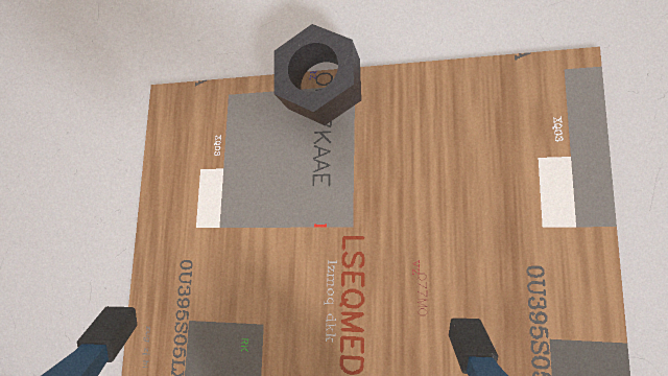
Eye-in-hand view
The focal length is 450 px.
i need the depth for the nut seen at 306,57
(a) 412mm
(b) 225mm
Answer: b
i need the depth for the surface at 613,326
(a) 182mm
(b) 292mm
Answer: a
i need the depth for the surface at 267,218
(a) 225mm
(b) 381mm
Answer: a
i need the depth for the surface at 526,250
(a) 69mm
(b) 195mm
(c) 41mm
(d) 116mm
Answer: b
